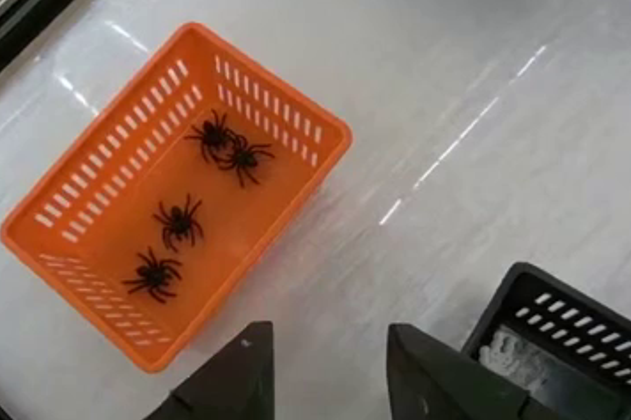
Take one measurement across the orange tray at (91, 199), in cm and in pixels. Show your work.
Actual size ≈ 15.2 cm
Opposite edges: (73, 307), (279, 78)
Size in pixels = √((279 - 73)² + (307 - 78)²) = 308 px
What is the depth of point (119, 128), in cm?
30.9
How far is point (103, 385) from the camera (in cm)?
32.2
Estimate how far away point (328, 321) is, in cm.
31.7
